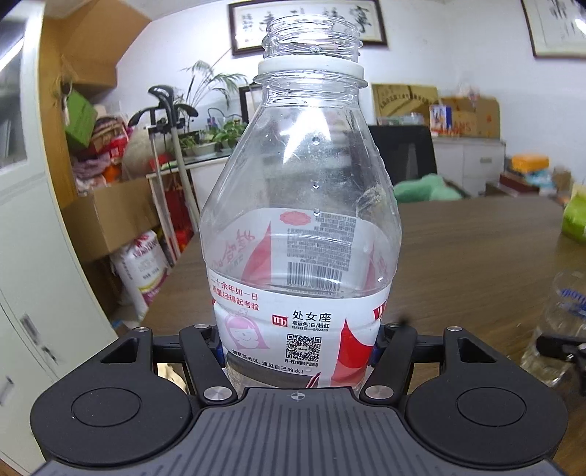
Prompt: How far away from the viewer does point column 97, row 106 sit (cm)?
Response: 145.0 cm

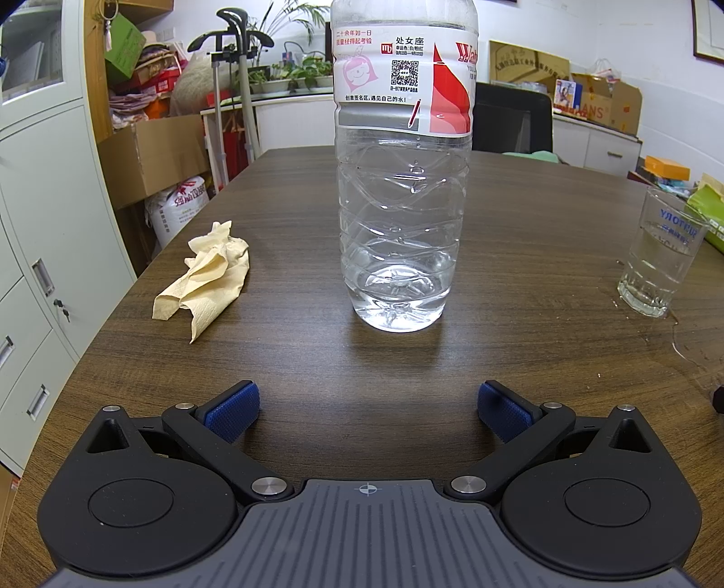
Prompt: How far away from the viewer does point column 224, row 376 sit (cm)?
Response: 16.6 cm

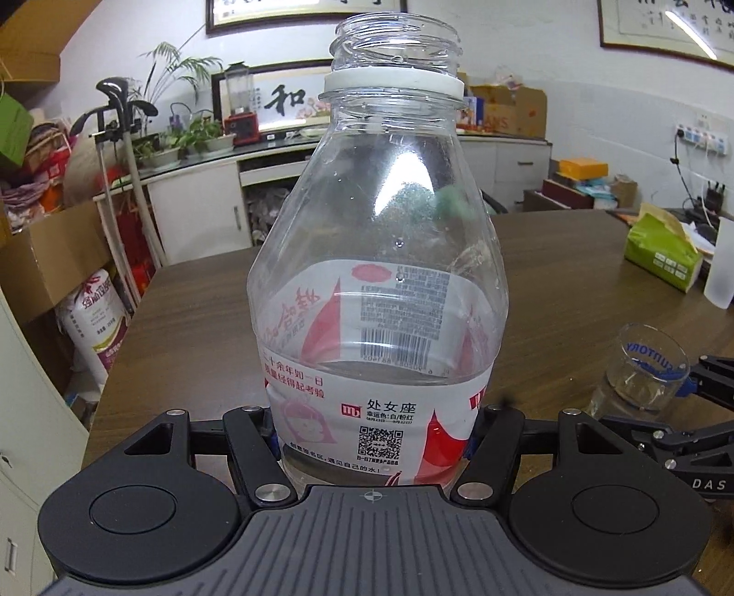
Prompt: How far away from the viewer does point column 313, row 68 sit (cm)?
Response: 158.6 cm

